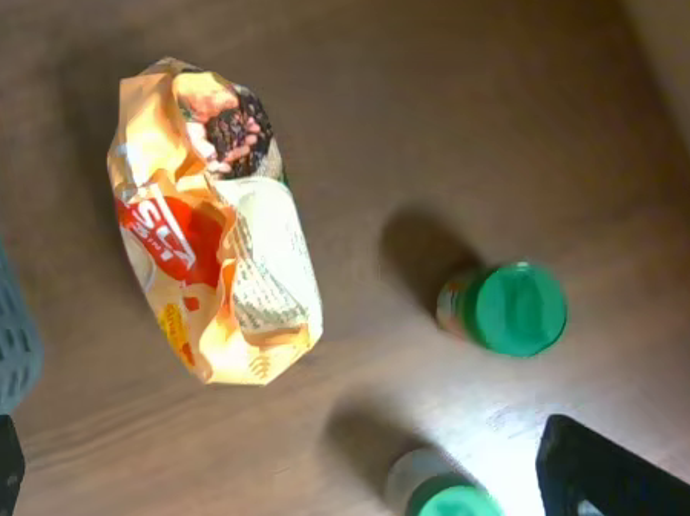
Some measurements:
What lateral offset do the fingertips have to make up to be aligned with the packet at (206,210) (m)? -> I'd say 0.047 meters to the left.
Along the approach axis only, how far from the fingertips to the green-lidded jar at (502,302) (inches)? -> The green-lidded jar at (502,302) is 8.9 inches ahead.
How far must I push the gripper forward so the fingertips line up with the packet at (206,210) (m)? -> 0.200 meters or so.
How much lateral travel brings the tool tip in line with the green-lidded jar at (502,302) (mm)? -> 146 millimeters to the right, roughly.
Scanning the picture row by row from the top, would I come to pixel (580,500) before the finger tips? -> No.
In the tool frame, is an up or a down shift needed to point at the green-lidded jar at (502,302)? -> Move down.
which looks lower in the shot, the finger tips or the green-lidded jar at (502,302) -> The finger tips are lower in the shot.
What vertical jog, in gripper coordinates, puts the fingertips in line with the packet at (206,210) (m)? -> It's 0.022 meters down.
